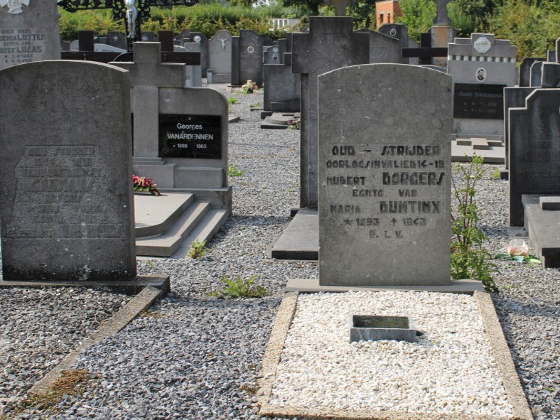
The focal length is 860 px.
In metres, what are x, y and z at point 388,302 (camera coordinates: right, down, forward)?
(0.67, 0.57, 5.34)

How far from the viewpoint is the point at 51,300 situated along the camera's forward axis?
5.54m

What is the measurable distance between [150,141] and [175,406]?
19.6ft

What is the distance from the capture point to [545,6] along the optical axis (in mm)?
30960

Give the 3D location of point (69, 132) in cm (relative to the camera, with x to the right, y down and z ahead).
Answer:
(-141, -52, 573)

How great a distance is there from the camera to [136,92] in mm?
9451

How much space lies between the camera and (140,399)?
155 inches

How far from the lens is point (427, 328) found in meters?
4.88

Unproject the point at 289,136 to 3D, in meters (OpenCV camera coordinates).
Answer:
(0.18, -1.39, 16.35)

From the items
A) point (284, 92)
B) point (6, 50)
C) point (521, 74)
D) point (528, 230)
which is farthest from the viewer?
point (284, 92)

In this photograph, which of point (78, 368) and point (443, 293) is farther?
point (443, 293)

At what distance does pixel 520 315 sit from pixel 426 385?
58.0 inches

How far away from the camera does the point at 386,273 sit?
5725mm

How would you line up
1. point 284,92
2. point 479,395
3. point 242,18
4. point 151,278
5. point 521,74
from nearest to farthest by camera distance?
point 479,395 < point 151,278 < point 521,74 < point 284,92 < point 242,18

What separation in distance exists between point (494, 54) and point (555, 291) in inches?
373

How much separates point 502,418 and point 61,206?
3336mm

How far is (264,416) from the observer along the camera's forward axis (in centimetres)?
381

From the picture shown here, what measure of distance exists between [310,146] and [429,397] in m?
5.08

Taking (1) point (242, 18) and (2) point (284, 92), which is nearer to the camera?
(2) point (284, 92)

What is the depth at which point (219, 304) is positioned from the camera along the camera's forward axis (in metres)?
5.63

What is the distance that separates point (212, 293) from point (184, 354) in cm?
149

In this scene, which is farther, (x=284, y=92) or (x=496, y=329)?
(x=284, y=92)

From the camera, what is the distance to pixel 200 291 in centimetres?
616
